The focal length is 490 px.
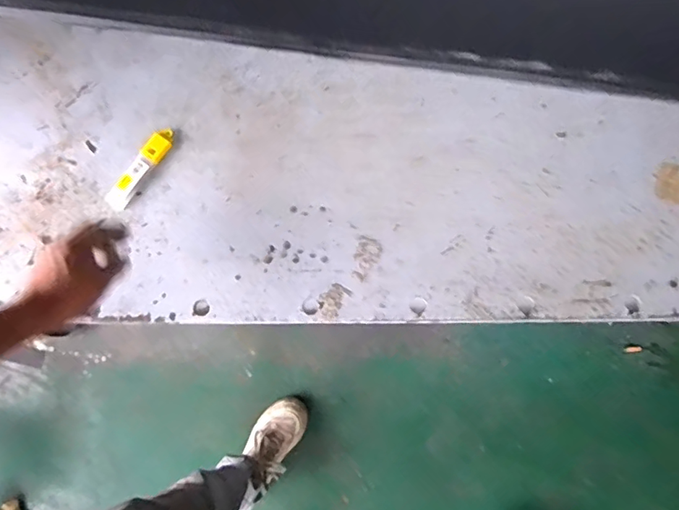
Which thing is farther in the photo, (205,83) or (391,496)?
(391,496)

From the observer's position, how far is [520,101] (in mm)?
706

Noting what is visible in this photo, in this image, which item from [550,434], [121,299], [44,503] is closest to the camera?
[121,299]

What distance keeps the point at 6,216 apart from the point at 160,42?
0.322 metres

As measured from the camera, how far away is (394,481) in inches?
44.60

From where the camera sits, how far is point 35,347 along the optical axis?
4.232ft

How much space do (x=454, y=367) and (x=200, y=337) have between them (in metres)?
0.629

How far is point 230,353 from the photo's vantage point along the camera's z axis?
1.230m

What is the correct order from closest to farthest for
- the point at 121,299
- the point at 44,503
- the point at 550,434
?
the point at 121,299
the point at 550,434
the point at 44,503

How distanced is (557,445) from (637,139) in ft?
2.266

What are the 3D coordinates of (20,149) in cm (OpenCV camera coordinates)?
(-44.9, -14.8, 71.8)

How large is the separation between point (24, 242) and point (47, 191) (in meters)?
0.077

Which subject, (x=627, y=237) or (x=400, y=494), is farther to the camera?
(x=400, y=494)

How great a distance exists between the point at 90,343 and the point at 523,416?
3.528ft

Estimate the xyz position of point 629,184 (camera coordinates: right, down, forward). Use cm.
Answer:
(41.9, -10.2, 70.1)

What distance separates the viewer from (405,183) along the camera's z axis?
2.259 ft

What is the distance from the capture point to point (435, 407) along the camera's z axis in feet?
3.734

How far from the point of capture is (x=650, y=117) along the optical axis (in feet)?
2.390

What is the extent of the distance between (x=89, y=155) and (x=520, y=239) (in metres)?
0.615

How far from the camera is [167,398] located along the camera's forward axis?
125.3 cm

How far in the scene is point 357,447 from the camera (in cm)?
116.6

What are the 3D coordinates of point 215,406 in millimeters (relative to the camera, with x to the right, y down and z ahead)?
(-306, 375, 1226)

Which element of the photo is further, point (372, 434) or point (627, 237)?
point (372, 434)
